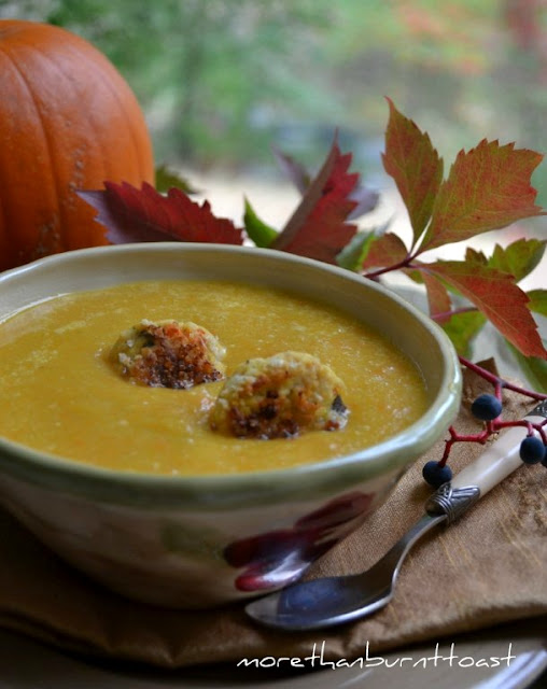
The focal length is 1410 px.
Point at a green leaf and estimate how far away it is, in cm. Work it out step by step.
Pixel: (412, 168)
Opposite edges: (390, 99), (421, 234)
Span in pixels = sqrt((421 - 390)^2 + (234 - 99)^2) = 139 px
Real span: about 5.1 cm
Depth = focal length * real span / span in pixels = 1410 * 5.1 / 139 = 51.7 cm
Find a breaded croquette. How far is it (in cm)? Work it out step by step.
Pixel: (279, 398)
Opposite edges: (211, 409), (342, 390)
Span in pixels = sqrt((342 - 211)^2 + (409 - 390)^2) = 132 px
Real span: about 4.1 cm
Depth = focal length * real span / span in pixels = 1410 * 4.1 / 132 = 43.8 cm
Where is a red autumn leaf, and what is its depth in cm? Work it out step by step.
Pixel: (157, 216)
Opposite edges: (80, 195), (241, 231)
Span in pixels = sqrt((241 - 80)^2 + (231 - 195)^2) = 165 px
Real span: about 6.5 cm
Depth = focal length * real span / span in pixels = 1410 * 6.5 / 165 = 55.5 cm
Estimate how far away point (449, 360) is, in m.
0.456
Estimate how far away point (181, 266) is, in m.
0.532
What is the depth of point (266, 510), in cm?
39.3
